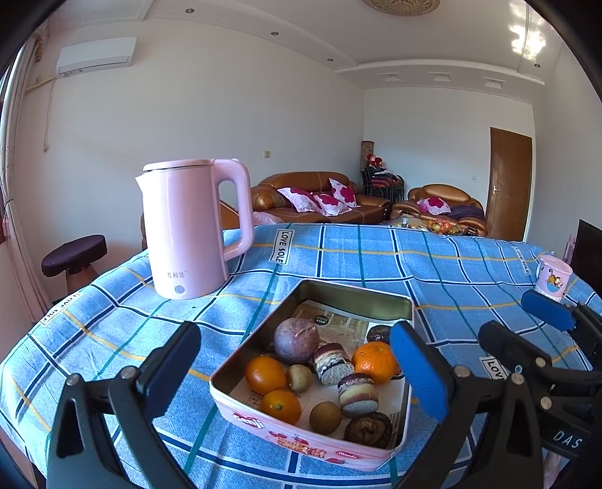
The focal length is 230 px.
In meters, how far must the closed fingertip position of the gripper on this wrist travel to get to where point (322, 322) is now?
0.17

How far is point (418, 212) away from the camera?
114.83 inches

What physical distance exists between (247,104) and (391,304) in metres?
2.79

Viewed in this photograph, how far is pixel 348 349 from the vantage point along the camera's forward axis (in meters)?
0.24

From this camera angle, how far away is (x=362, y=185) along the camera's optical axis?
4188mm

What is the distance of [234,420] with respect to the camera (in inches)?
5.84

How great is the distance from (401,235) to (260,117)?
2656 mm

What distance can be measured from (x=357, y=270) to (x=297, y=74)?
3.46 meters

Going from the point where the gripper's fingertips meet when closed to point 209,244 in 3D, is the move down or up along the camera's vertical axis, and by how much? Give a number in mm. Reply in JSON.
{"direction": "up", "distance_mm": 55}

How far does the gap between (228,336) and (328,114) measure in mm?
3906

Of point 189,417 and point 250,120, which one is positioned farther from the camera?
point 250,120

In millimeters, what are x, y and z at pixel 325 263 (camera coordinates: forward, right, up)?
(428, 58, -11)

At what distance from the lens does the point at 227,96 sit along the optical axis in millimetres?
2034

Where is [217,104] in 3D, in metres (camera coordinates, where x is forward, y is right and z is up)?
(1.987, -0.831, 1.648)

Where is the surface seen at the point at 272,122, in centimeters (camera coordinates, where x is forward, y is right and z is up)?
(257.0, -28.1, 171.6)

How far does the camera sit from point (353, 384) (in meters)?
0.16

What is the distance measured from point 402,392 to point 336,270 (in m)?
0.26

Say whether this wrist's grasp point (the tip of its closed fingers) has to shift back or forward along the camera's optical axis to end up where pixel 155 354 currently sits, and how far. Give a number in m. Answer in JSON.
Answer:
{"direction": "back", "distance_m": 0.059}

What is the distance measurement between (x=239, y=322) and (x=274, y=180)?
8.363 ft

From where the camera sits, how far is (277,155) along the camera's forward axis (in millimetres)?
2778

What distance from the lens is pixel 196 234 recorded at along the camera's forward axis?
1.078 feet

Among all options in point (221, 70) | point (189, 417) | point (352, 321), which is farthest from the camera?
point (221, 70)

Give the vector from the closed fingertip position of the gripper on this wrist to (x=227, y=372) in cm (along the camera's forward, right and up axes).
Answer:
(4.2, -5.7, -6.3)

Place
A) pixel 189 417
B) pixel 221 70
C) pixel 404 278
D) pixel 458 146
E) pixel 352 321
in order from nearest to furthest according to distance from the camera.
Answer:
pixel 189 417, pixel 352 321, pixel 404 278, pixel 221 70, pixel 458 146

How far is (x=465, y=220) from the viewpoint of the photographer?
2.56 meters

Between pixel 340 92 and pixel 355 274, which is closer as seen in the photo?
pixel 355 274

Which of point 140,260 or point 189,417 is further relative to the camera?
point 140,260
